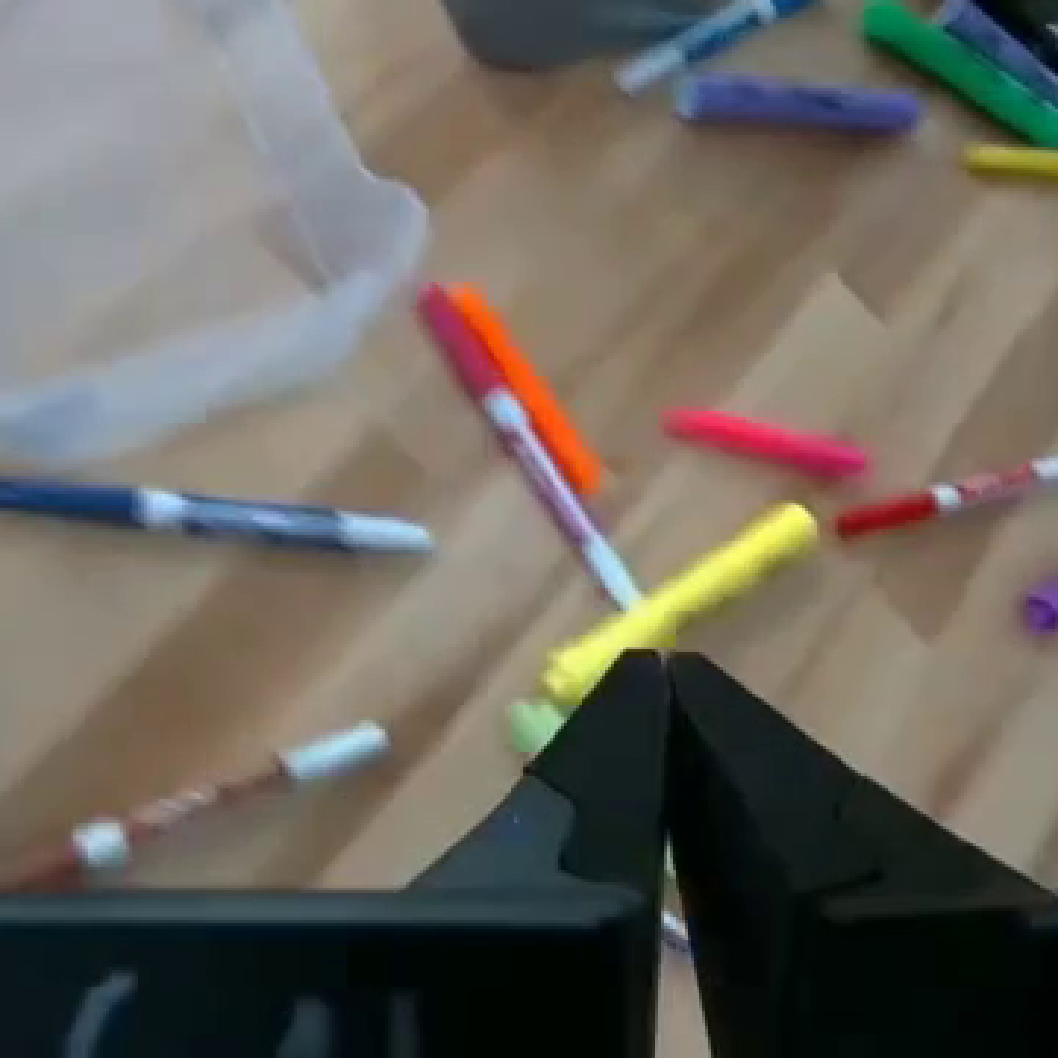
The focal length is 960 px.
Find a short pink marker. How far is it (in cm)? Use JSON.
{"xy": [812, 454], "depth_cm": 38.2}
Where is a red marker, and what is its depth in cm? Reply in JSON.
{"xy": [938, 501], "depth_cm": 39.9}
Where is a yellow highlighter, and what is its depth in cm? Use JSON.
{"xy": [780, 533], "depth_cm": 35.9}
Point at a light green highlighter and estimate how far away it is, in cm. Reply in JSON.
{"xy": [1030, 119], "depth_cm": 46.3}
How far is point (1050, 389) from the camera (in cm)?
44.6
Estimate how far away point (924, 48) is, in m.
0.448
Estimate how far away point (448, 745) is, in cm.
31.6
